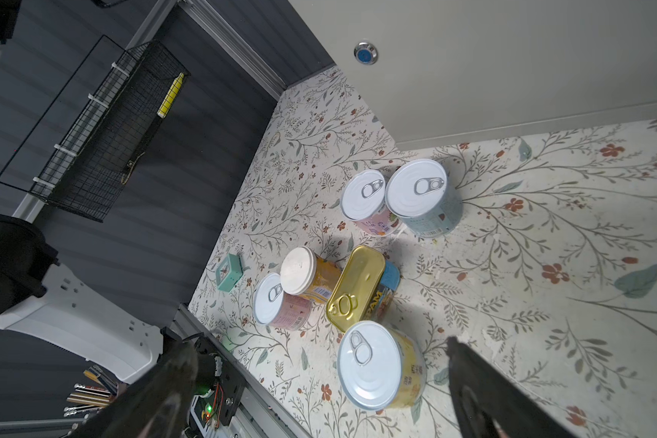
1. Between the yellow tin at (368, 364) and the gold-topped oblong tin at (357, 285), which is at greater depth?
the gold-topped oblong tin
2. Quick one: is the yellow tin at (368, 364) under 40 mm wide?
no
